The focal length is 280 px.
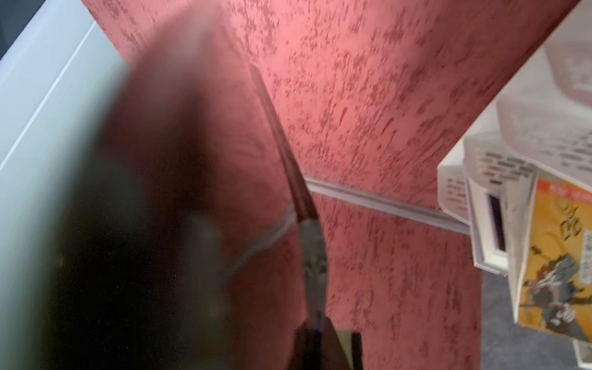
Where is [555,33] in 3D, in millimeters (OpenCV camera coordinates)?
(280, -153, 298)

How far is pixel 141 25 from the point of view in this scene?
457 mm

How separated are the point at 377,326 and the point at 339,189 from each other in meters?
0.378

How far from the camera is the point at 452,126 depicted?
0.495 metres

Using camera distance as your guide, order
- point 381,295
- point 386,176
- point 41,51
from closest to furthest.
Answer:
1. point 386,176
2. point 381,295
3. point 41,51

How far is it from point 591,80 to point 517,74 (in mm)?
76

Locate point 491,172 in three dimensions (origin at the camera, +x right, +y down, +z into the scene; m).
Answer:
(0.292, -0.018, 0.416)

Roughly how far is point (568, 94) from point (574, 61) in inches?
1.91

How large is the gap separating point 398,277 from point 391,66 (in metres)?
0.609

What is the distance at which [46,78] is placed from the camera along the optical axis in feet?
4.859

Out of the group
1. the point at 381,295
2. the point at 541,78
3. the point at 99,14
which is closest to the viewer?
the point at 541,78

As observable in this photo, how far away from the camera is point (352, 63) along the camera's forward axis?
41.8cm

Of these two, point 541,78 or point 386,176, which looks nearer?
point 541,78

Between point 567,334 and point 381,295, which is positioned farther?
point 381,295

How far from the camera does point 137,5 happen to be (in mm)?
419

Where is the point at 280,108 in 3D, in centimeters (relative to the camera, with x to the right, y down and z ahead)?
(-3.4, -15.0, 57.8)

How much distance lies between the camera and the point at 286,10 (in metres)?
0.362

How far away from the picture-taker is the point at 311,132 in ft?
2.083

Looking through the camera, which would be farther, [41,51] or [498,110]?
[41,51]

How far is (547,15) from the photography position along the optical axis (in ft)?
0.962

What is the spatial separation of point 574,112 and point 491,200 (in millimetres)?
142

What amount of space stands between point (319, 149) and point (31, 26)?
1750mm

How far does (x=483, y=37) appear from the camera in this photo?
33.2 cm
